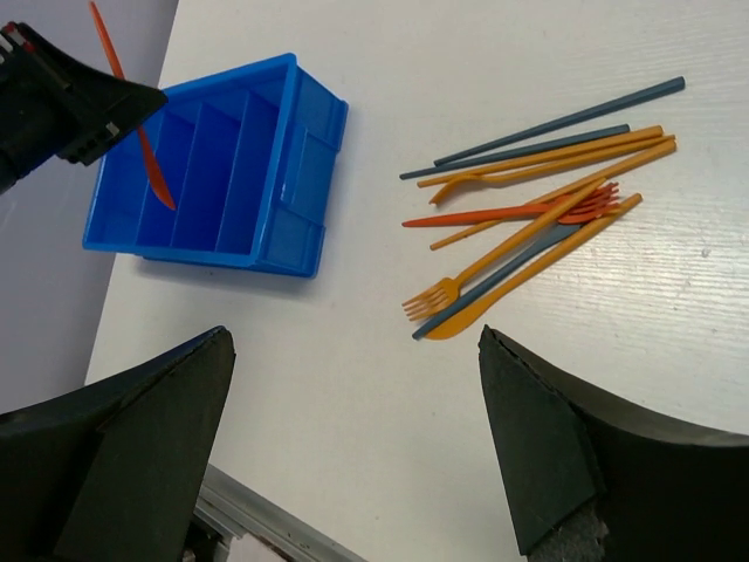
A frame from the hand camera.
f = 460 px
- fingertips → the tray at pixel (293,223): 29.7 centimetres
- range to the metal rail at pixel (246,515) from gripper tips: 40.5 centimetres
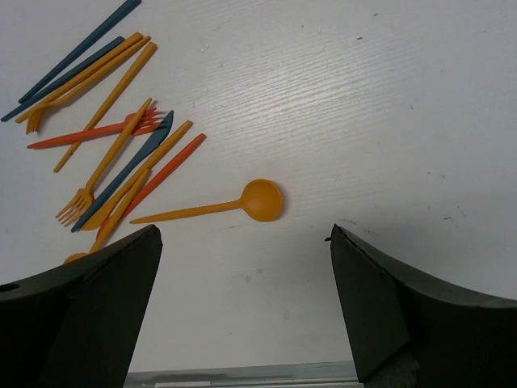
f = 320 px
- fingertips → the orange fork at pixel (106,162): 24.9 centimetres
- range to the lone orange spoon at pixel (262,200) from gripper tips: 15.0 centimetres
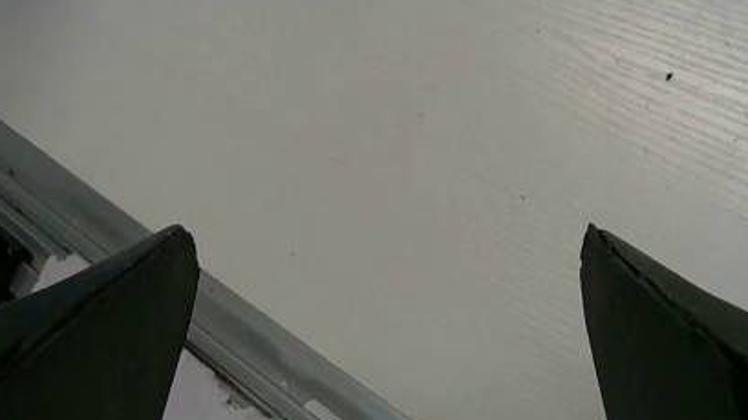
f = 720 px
- fingertips → the aluminium rail at pixel (288,384): 25.6 centimetres
